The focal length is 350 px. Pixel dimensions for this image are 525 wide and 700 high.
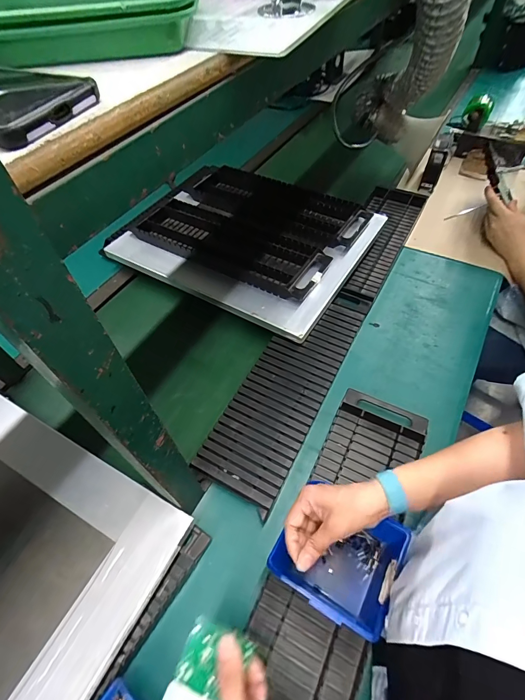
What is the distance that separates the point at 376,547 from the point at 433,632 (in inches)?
9.23

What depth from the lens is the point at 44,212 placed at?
0.20 metres

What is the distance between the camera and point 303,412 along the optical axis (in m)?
0.57

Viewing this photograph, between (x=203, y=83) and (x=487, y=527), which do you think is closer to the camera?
(x=487, y=527)

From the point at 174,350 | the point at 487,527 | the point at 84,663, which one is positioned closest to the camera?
the point at 487,527

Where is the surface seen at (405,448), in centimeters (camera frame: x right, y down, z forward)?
(23.0, 15.7, 56.6)

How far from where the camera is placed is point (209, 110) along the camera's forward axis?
10.96 inches

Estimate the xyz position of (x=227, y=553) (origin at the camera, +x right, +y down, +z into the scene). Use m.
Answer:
(-0.048, 0.284, 0.493)

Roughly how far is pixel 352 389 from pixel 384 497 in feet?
0.87

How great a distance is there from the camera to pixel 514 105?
1.65m

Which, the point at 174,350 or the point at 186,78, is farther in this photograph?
the point at 174,350

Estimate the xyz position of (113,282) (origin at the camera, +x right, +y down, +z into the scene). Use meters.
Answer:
(-0.347, -0.157, 0.823)

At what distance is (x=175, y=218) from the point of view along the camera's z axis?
847 mm

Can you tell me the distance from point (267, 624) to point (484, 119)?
4.803 feet

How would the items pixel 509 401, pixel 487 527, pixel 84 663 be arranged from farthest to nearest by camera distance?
pixel 509 401 → pixel 84 663 → pixel 487 527

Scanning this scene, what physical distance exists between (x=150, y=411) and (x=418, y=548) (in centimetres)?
28.9

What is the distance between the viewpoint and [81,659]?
1.265ft

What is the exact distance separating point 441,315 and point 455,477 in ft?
1.50

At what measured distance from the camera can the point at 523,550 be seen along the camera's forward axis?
0.20 metres

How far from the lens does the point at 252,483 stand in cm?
51.1

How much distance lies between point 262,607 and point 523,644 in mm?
359

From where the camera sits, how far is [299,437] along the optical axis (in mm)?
551

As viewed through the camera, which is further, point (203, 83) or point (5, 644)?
point (5, 644)
